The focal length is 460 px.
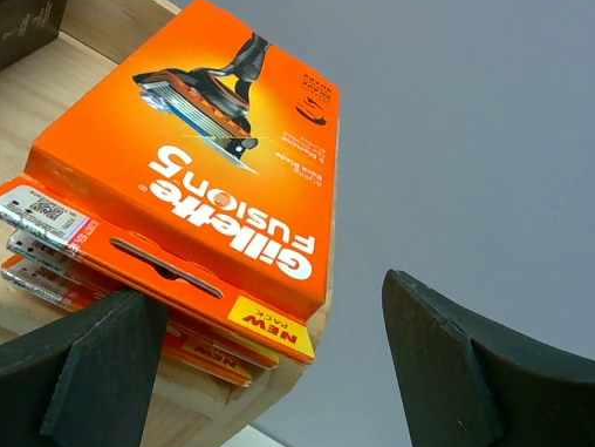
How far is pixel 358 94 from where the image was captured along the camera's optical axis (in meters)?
0.372

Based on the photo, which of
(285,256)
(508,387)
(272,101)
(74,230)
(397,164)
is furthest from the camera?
(397,164)

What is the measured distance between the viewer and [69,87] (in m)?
0.256

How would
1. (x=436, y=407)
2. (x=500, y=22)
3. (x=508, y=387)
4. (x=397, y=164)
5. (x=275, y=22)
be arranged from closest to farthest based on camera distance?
1. (x=508, y=387)
2. (x=436, y=407)
3. (x=500, y=22)
4. (x=275, y=22)
5. (x=397, y=164)

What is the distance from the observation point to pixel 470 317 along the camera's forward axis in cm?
10.1

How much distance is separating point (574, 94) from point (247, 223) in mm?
309

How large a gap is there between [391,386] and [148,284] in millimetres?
492

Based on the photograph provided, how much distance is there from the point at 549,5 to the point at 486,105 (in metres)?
0.076

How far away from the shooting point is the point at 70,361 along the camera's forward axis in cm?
7.9

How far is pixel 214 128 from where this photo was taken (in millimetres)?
175

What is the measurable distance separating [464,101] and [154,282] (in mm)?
311

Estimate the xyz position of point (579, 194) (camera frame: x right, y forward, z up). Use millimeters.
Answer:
(229, 383, 24)

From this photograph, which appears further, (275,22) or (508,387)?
(275,22)

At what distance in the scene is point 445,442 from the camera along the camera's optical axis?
94mm

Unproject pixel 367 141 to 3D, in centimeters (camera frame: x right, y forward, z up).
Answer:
(5.8, 39.0, 6.9)

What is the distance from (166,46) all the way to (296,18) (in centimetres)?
18.4

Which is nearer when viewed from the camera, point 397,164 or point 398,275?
point 398,275

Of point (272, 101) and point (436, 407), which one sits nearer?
point (436, 407)

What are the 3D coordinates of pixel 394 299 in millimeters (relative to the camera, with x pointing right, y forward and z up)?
(28, 134, -22)

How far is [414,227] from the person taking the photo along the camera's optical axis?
0.425m

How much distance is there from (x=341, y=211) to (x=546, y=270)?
19.1cm

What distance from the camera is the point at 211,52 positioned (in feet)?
0.702

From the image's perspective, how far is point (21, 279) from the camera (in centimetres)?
14.5
